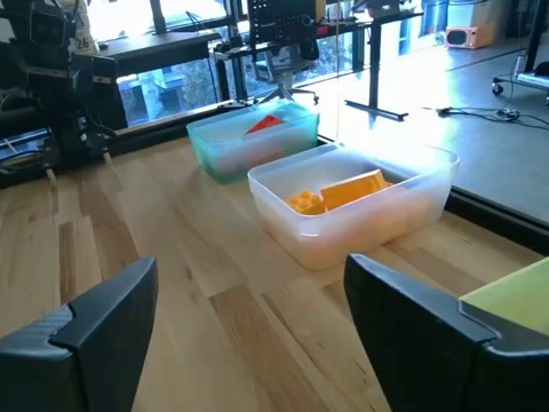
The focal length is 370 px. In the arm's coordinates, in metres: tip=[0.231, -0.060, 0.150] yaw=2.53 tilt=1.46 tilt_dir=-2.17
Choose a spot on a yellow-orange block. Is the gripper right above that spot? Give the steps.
Yellow-orange block: at (305, 201)
Spot straight below the gripper: below the image
Error right in the image ≈ 0.066 m
Error up in the image ≈ 0.289 m
Image right, in the arm's axes = (cos(yaw), sin(yaw)) = (cos(2.53), sin(2.53)) = (-0.819, 0.574)
Image up, in the arm's axes = (-sin(yaw), cos(yaw)) = (-0.574, -0.819)
Move = error right × image right + error up × image up = 0.066 × (-0.819, 0.574) + 0.289 × (-0.574, -0.819) = (-0.220, -0.199) m
Target = tip + move = (0.231, -0.060) + (-0.220, -0.199) = (0.011, -0.259) m
Length of the move = √((-0.220)² + (-0.199)²) = 0.297 m
Lined up (within 0.02 m)? 0.297 ≥ 0.02, so no
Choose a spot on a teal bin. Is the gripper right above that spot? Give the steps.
Teal bin: at (231, 150)
Spot straight below the gripper: below the image
Error right in the image ≈ -0.011 m
Error up in the image ≈ 0.414 m
Image right, in the arm's axes = (cos(yaw), sin(yaw)) = (cos(2.53), sin(2.53)) = (-0.819, 0.574)
Image up, in the arm's axes = (-sin(yaw), cos(yaw)) = (-0.574, -0.819)
Move = error right × image right + error up × image up = -0.011 × (-0.819, 0.574) + 0.414 × (-0.574, -0.819) = (-0.229, -0.345) m
Target = tip + move = (0.231, -0.060) + (-0.229, -0.345) = (0.002, -0.405) m
Length of the move = √((-0.229)² + (-0.345)²) = 0.414 m
Lined up (within 0.02 m)? 0.414 ≥ 0.02, so no
